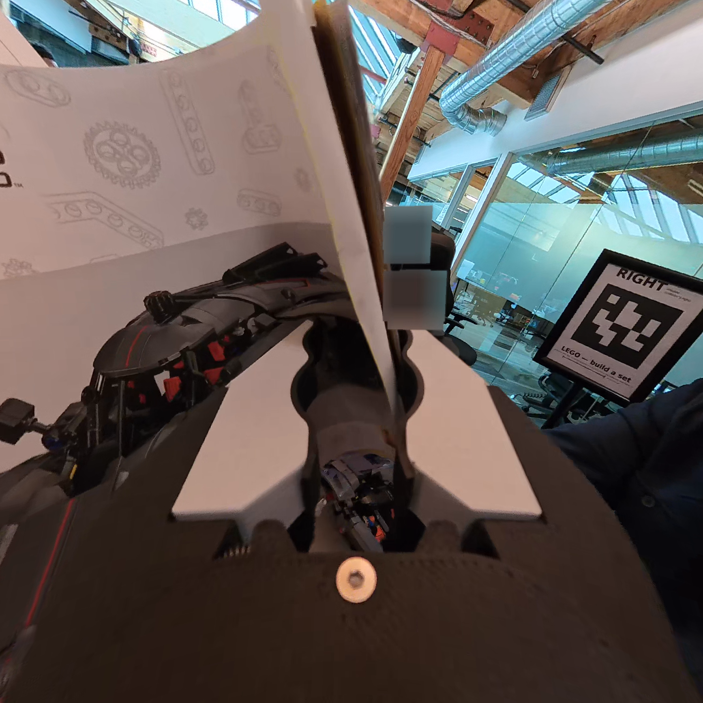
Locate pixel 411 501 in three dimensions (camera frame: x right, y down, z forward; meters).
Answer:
(0.013, 0.033, 0.072)

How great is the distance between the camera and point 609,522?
59 mm

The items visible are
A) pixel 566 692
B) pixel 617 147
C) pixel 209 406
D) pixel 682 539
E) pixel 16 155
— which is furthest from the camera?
pixel 617 147

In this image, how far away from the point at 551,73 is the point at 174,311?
4944 mm

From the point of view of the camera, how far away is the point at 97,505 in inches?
3.56

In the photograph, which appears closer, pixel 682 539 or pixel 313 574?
pixel 313 574

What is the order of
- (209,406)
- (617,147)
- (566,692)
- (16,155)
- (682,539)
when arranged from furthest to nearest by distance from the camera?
(617,147) → (682,539) → (16,155) → (209,406) → (566,692)

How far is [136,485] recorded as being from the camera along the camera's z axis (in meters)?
0.068

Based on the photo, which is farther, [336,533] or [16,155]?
[336,533]

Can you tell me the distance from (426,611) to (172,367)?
12.2 cm

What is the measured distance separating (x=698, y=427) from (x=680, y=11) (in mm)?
3587

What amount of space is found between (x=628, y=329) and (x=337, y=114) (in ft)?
3.076

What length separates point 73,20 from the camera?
497.5 centimetres

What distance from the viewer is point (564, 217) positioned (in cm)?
284.7

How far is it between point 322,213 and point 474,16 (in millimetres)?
4747

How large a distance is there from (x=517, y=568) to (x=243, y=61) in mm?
168

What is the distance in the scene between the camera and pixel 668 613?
35.5cm

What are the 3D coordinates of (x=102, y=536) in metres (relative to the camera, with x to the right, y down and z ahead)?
(-0.045, 0.033, 0.059)

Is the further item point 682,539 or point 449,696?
point 682,539

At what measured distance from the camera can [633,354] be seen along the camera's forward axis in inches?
29.60

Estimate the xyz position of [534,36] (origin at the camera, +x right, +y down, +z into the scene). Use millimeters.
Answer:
(1302, -2243, 2308)

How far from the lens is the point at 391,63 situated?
4.634 metres

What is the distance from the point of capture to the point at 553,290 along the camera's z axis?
8.956 feet
